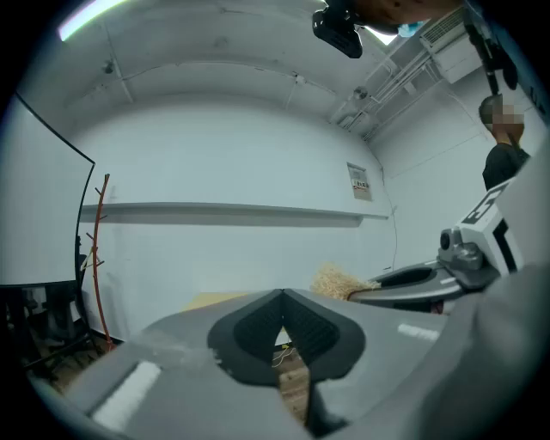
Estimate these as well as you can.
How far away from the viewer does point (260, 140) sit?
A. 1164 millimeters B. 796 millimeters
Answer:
A
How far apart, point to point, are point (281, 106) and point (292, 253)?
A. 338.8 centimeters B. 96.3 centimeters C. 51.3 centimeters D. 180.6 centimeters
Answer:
D
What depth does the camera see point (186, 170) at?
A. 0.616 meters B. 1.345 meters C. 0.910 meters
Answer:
C
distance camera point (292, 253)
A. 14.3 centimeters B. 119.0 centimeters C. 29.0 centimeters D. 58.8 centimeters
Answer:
B
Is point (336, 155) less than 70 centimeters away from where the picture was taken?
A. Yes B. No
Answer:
B
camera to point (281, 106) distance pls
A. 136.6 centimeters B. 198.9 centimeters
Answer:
A
